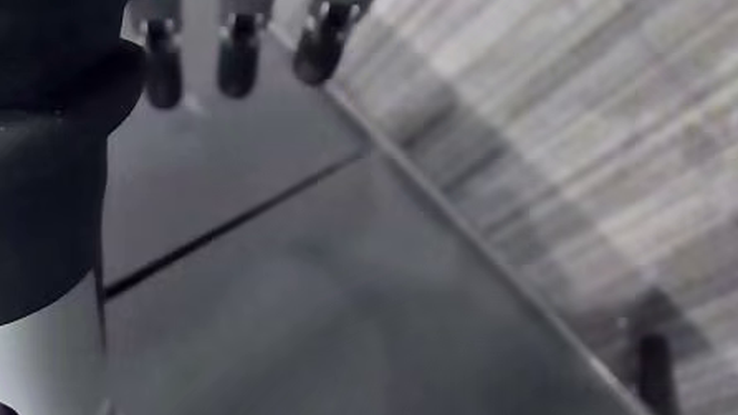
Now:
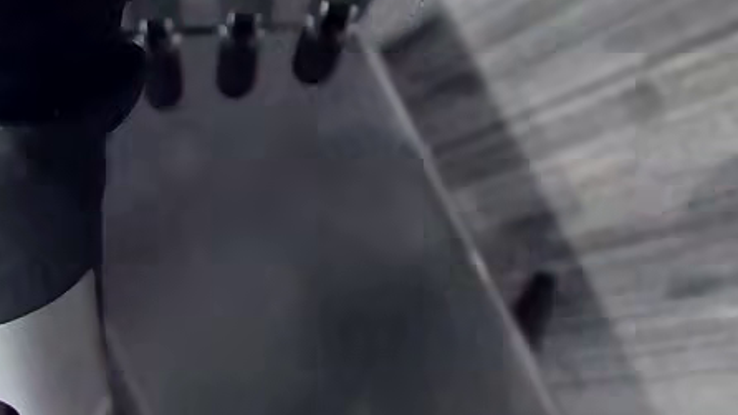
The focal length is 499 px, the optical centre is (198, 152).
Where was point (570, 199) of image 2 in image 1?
[650, 254]
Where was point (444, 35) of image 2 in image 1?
[461, 120]
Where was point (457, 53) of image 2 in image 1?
[481, 134]
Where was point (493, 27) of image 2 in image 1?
[512, 101]
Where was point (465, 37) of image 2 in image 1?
[485, 117]
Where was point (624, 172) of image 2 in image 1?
[699, 218]
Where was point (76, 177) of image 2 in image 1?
on the gripper
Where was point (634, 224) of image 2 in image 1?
[728, 268]
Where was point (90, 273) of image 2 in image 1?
on the gripper
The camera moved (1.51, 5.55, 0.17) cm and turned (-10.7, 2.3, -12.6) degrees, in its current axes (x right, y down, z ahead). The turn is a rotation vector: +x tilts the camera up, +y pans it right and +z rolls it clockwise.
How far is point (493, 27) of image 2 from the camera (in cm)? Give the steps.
In image 1: (512, 101)
Lens distortion: small
Without the rotation = (512, 101) rotated by (10.7, -2.3, 12.6) degrees = (505, 76)
Parallax in y = 76 - 27 = 49 px
Pixels from centre = 76 - 152 = -76 px
Depth = (focal length * move down - pixels from centre * move ahead) / parallax = (499 * 5.55 - (-76) * 0.17) / 49 = (2769.45 - (-12.92)) / 49 = 2782.37 / 49 = 56.8 cm
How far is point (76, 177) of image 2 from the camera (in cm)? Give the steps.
In image 1: it moves with the camera, so can't triangulate
Depth: about 6.3 cm
